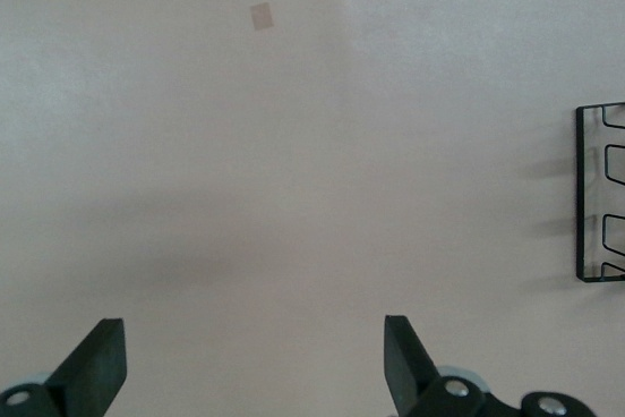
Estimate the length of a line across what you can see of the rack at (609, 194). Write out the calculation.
True size: about 22.7 cm
Edges: (609, 103), (609, 280)
Apparent size = 280 - 103 = 177 px
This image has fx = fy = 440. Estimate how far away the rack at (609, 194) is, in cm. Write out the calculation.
Depth = focal length * true size / apparent size = 440 * 22.7 / 177 = 56.4 cm
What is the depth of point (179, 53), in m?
0.548
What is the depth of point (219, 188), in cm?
56.7
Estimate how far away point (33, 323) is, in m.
0.600
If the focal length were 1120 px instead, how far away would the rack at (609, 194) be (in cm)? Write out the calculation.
Depth = focal length * true size / apparent size = 1120 * 22.7 / 177 = 143.6 cm
